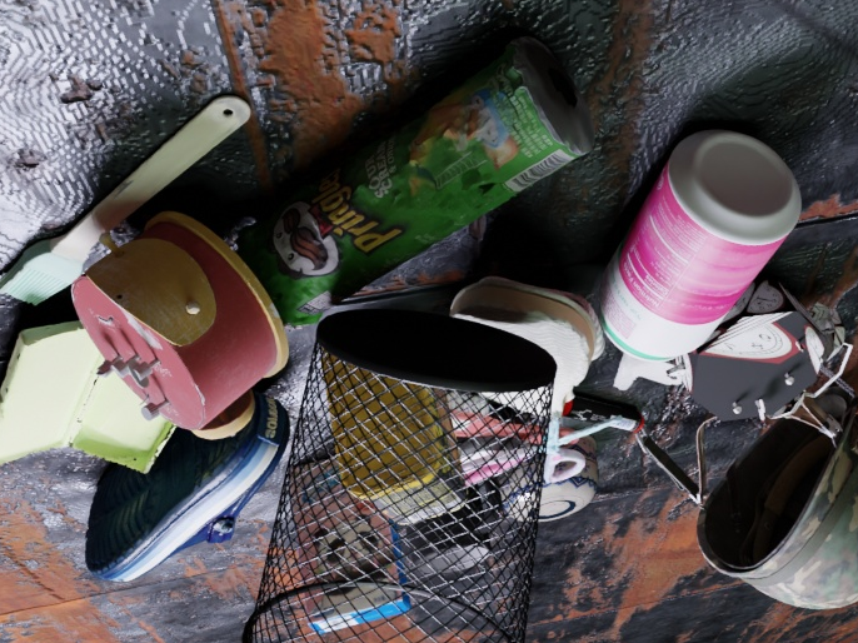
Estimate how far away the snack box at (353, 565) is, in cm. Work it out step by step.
Edges: (359, 515), (359, 624)
Physical size parallel to the image plane ≈ 9.8 cm
Apparent size = 624 - 515 = 109 px
Focal length ≈ 1150 px
Depth = focal length × physical size / apparent size = 1150 × 9.8 / 109 = 103.4 cm
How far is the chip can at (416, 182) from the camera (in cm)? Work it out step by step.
Edges: (265, 286), (573, 82)
Physical size parallel to the image plane ≈ 21.2 cm
Apparent size = √((573 - 265)² + (286 - 82)²) = 369 px
Depth = focal length × physical size / apparent size = 1150 × 21.2 / 369 = 66.1 cm
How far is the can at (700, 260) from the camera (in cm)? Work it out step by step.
Edges: (757, 138), (637, 358)
Physical size parallel to the image plane ≈ 16.7 cm
Apparent size = √((757 - 637)² + (358 - 138)²) = 251 px
Depth = focal length × physical size / apparent size = 1150 × 16.7 / 251 = 76.5 cm
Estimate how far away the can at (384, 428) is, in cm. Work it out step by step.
Edges: (326, 355), (461, 505)
Physical size parallel to the image plane ≈ 15.3 cm
Apparent size = √((461 - 326)² + (505 - 355)²) = 202 px
Depth = focal length × physical size / apparent size = 1150 × 15.3 / 202 = 87.1 cm
